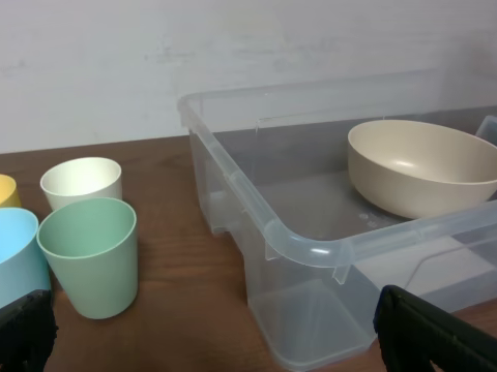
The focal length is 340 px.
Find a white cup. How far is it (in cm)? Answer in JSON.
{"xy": [85, 179], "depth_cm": 36.5}
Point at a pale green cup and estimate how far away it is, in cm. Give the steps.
Location: (87, 231)
Edges: (86, 201), (89, 317)
Apparent span = √((89 − 86)² + (317 − 201)²) = 116 px
Real span ≈ 10.0 cm
Depth = focal length × real span / apparent span = 340 × 10.0 / 116 = 29.3 cm
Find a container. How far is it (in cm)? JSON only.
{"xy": [326, 248], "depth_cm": 16.3}
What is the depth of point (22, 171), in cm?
52.6
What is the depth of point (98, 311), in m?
0.281
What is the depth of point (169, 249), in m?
0.363
